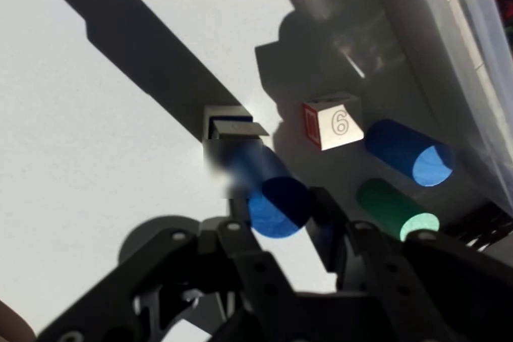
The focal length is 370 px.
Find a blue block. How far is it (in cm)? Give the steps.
Position in the image: (410, 151)
Opposite edges: (400, 171), (418, 132)
Span in pixels = √((418 − 400)² + (171 − 132)²) = 43 px
Actual span ≈ 2.8 cm
Distance from the camera = focal length × actual span / span in pixels = 370 × 2.8 / 43 = 24.1 cm
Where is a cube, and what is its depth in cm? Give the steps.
Position in the image: (330, 112)
Opposite edges: (305, 127), (361, 114)
Span in pixels = √((361 − 305)² + (127 − 114)²) = 57 px
Actual span ≈ 3.8 cm
Distance from the camera = focal length × actual span / span in pixels = 370 × 3.8 / 57 = 24.7 cm
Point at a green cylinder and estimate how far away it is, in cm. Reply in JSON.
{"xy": [401, 217], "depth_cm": 25.6}
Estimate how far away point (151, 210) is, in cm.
29.0
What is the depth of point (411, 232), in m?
0.12
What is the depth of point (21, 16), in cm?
22.6
